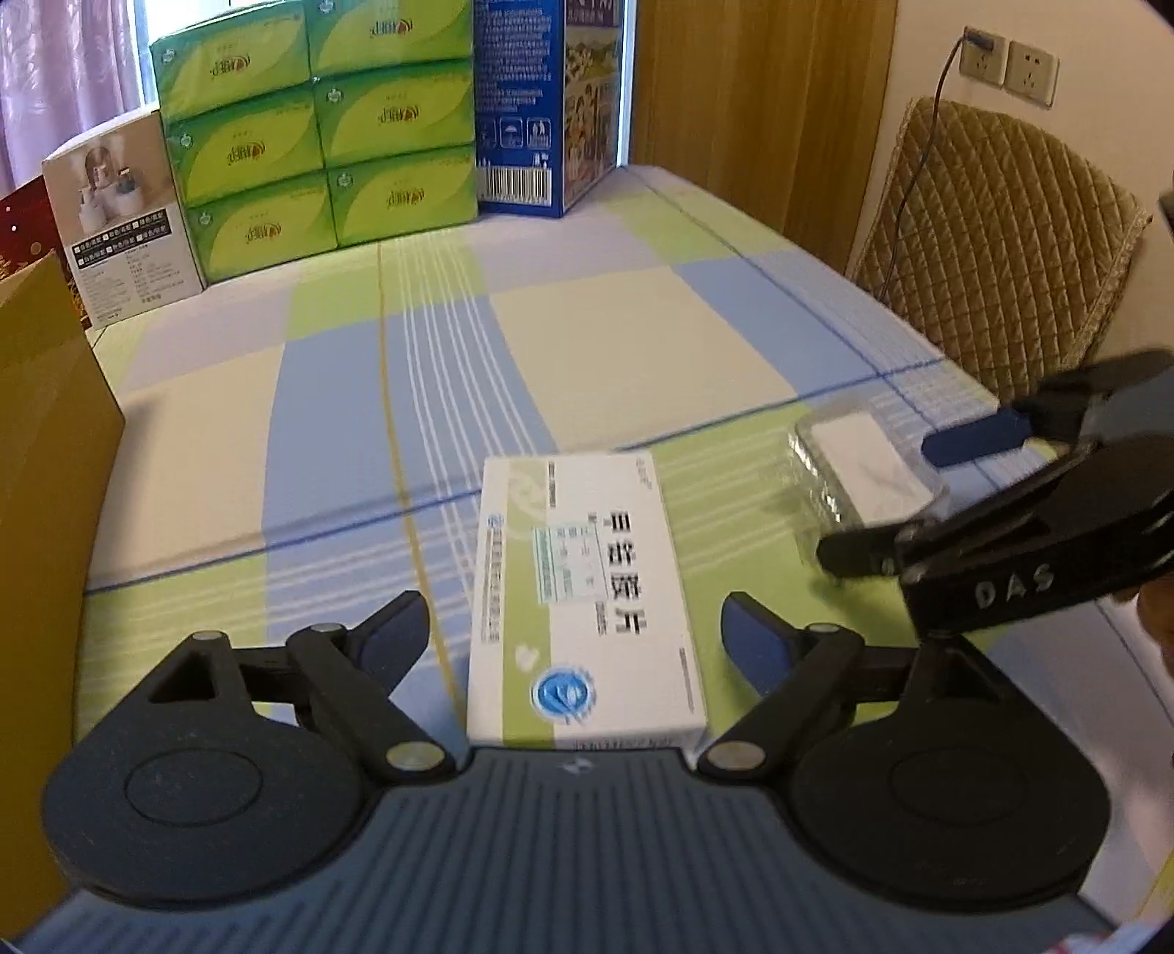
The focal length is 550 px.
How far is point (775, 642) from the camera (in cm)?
10.4
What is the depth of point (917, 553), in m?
0.130
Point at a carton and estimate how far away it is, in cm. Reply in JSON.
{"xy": [397, 111], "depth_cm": 35.9}
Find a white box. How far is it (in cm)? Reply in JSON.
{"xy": [580, 654], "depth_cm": 16.1}
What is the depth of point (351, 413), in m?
0.274
